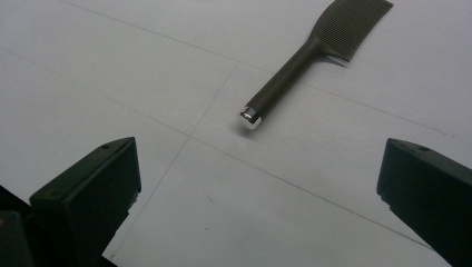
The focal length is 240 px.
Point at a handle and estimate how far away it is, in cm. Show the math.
Location: (263, 102)
Edges: (273, 75), (289, 88)
Size in pixels = √((289 − 273)² + (88 − 75)²) = 21 px
Real size ≈ 1.7 cm
Distance = focal length × real size / size in pixels = 240 × 1.7 / 21 = 19.4 cm
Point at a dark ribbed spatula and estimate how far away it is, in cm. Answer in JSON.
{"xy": [350, 18], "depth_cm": 25.0}
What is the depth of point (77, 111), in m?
0.231
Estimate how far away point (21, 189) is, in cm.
20.0
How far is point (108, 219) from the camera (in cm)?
7.1
